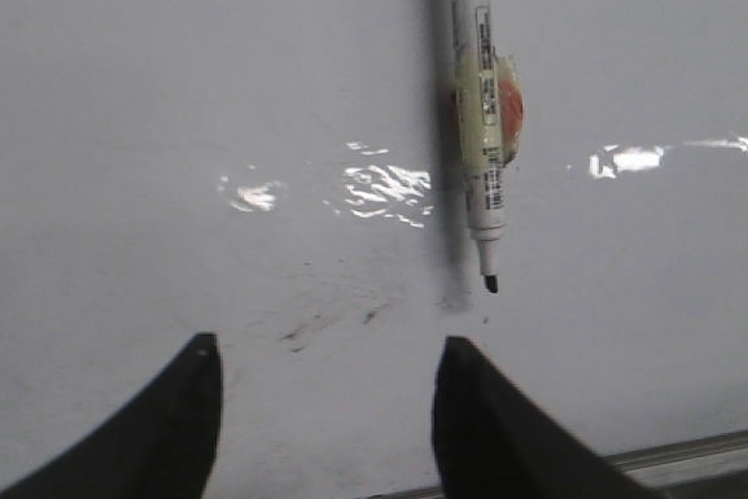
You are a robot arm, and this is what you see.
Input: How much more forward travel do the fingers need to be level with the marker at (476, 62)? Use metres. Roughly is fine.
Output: about 0.15 metres
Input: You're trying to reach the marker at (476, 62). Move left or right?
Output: right
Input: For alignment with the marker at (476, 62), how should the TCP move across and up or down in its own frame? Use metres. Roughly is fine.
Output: right by 0.06 metres, then up by 0.04 metres
